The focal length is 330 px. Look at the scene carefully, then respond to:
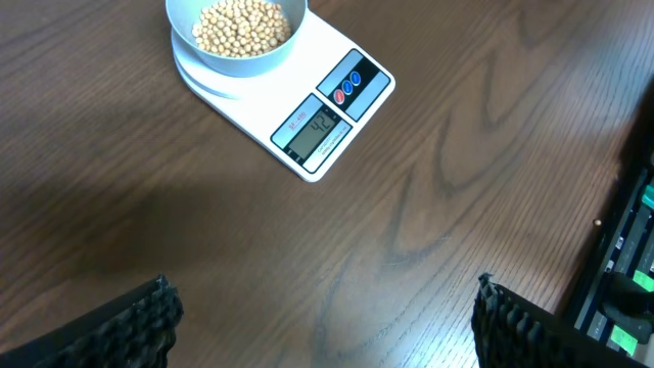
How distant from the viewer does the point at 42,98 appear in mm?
327

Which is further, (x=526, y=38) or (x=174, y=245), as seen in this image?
(x=526, y=38)

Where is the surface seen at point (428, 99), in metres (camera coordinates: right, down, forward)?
(0.114, -0.096, 0.380)

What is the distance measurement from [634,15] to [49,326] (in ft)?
2.513

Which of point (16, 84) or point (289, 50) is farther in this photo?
point (16, 84)

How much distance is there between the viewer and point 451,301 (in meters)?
0.321

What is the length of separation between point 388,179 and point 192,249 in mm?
203

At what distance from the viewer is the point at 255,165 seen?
0.334 m

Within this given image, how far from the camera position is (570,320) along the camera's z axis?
1.050ft

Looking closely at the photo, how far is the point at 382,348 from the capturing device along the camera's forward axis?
0.302 meters

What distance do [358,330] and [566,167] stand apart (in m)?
0.300

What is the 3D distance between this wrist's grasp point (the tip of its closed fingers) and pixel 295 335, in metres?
0.227

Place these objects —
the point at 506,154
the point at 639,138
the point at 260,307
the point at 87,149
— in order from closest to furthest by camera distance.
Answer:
the point at 260,307 < the point at 87,149 < the point at 506,154 < the point at 639,138

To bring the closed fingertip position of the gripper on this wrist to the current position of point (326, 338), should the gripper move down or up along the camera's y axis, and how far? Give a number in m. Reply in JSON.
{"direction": "down", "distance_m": 0.106}

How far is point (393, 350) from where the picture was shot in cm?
30.2

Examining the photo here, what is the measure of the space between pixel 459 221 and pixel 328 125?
6.60 inches

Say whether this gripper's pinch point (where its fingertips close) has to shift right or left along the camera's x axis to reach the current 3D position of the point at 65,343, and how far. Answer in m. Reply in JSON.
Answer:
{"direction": "left", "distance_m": 0.048}

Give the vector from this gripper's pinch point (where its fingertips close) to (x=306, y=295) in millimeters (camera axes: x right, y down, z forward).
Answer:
(-21, 70, 211)

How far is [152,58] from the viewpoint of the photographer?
353 mm

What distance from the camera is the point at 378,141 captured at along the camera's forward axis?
1.172 ft

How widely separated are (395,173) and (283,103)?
0.136m

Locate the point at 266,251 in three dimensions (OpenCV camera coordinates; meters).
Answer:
(-0.060, 0.064, 0.312)

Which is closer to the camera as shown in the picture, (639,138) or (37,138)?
(37,138)

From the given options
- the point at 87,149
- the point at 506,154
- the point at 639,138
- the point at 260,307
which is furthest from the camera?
the point at 639,138

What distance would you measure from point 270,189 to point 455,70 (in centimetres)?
26.1

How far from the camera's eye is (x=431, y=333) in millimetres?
310

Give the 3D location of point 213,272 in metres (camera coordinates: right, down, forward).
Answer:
(-0.106, 0.081, 0.302)
